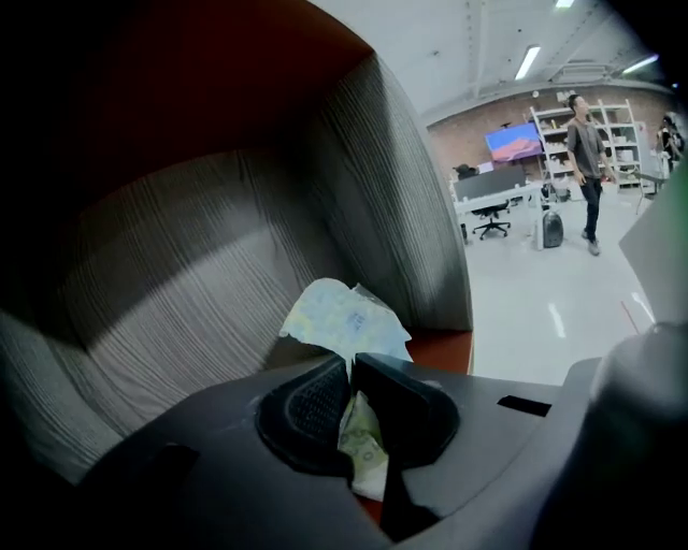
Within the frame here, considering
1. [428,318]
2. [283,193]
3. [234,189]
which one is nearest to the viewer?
[234,189]

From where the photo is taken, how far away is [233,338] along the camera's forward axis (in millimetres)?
104

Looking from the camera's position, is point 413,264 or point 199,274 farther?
point 413,264

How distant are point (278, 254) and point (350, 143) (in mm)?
115

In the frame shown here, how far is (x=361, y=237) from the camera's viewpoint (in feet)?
0.540

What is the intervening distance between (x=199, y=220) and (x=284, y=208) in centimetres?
7.6

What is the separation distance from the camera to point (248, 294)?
0.385ft

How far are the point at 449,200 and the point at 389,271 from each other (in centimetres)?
8.9

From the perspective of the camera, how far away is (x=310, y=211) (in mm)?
166

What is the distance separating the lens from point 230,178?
4.31 inches

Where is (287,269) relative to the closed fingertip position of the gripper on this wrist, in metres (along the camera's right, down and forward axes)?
(-0.063, -0.058, 0.033)

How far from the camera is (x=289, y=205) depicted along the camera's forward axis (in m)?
0.149

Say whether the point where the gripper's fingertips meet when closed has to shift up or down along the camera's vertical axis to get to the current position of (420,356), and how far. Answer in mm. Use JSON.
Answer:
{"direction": "down", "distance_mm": 33}

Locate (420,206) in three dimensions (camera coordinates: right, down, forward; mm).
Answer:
(58, -54, 117)

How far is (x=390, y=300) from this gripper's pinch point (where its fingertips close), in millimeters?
93

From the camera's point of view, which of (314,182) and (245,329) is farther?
(314,182)

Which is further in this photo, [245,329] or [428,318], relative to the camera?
[428,318]

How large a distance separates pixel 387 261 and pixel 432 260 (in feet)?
0.147

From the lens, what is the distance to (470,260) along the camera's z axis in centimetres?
190.4

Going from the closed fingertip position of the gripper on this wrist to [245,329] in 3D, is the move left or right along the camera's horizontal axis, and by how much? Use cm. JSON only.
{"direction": "left", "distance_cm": 8.8}

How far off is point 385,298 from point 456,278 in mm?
84

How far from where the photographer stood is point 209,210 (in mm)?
98

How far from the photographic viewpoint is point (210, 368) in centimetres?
8.7

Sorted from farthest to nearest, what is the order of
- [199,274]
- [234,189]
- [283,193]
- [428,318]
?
[428,318] > [283,193] > [234,189] > [199,274]

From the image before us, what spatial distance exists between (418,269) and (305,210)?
13.0cm

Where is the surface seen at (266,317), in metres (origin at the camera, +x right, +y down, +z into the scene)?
(-0.068, 0.036, 0.125)

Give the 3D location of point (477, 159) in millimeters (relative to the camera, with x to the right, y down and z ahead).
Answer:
(3135, -2778, 2766)
